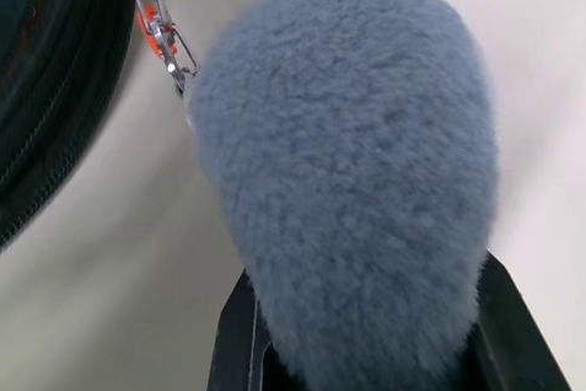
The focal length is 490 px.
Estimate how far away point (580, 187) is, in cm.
14.9
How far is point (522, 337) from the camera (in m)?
0.059
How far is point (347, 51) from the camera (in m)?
0.062
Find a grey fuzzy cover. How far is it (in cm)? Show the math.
Location: (340, 108)
Opposite edges: (237, 248), (494, 144)
Span in the image = sqrt((494 - 237)^2 + (248 - 144)^2) = 277 px
Real span: about 3.5 cm
Depth = focal length * real span / span in the image = 490 * 3.5 / 277 = 6.2 cm
